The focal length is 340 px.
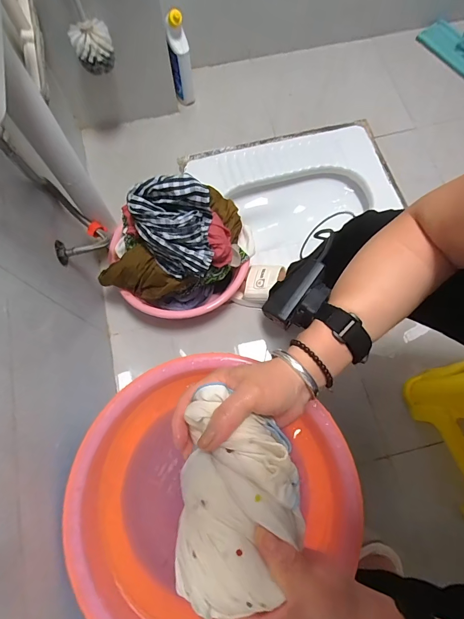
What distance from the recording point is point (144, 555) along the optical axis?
43.4 centimetres

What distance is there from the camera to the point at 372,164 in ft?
3.044

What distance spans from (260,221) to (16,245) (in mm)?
670

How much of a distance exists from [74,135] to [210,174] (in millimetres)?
395

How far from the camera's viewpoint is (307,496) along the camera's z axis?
44.1 centimetres

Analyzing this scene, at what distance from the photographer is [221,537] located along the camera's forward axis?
9.35 inches

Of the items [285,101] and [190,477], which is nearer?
[190,477]

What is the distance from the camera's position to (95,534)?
0.417m

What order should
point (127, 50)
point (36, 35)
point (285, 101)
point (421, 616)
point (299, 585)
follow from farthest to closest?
point (285, 101), point (127, 50), point (36, 35), point (421, 616), point (299, 585)

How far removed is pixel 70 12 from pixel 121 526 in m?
0.927

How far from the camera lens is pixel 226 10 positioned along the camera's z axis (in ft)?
2.727

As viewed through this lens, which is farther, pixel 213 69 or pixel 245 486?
pixel 213 69

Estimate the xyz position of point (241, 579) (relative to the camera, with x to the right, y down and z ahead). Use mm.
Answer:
(6, 180, 231)

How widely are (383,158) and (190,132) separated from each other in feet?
1.793

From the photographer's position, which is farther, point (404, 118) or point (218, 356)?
point (404, 118)

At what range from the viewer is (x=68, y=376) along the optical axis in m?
0.549

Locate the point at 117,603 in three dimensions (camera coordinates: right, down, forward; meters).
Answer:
(-0.130, 0.332, 0.390)

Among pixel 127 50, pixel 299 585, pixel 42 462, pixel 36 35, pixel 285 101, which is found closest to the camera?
pixel 299 585

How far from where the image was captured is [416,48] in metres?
1.022

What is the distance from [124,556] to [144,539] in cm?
2.9

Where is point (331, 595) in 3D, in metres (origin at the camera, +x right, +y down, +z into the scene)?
(0.068, 0.194, 0.234)

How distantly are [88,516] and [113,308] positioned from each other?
468 mm

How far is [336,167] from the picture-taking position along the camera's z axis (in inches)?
37.10
